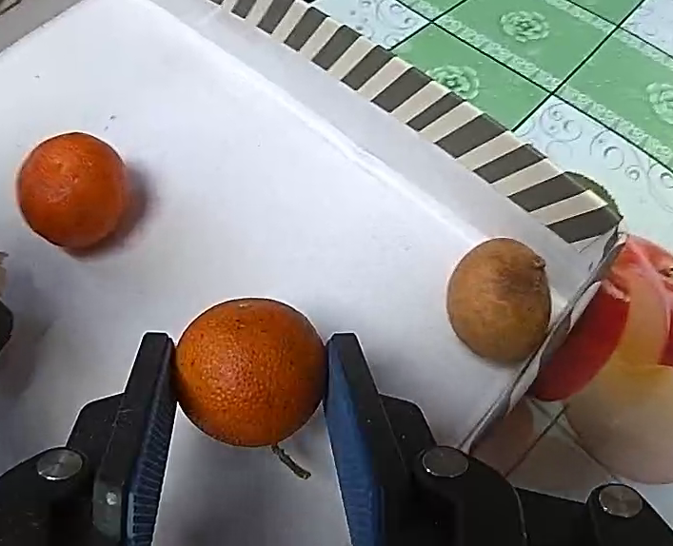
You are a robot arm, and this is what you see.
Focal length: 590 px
I wonder if the small brown fruit at x=498, y=300 is further away from the camera than the point at x=188, y=62. Return a boolean.

False

Tell me by how much the point at x=212, y=116 is farther from the camera than the point at x=31, y=364. Give it in centimeters.

3.9 cm

Of the two, the point at x=265, y=251 and the green fruit-print tablecloth at x=664, y=62, which one is farther back?

The green fruit-print tablecloth at x=664, y=62

depth from camera for the point at x=69, y=96
Give it in centimeters.

18.8 cm

Which is nearer to the camera, would you say: the point at x=130, y=275 or the point at x=18, y=29?

The point at x=130, y=275

How far is it from the point at x=18, y=29 over to the green fruit-print tablecloth at x=664, y=62? Give it in centimeters.

26.6 cm

How far apart, point to point, are the point at x=69, y=96 and the small brown fruit at x=498, y=300? Give it in centimeters.

16.0 cm

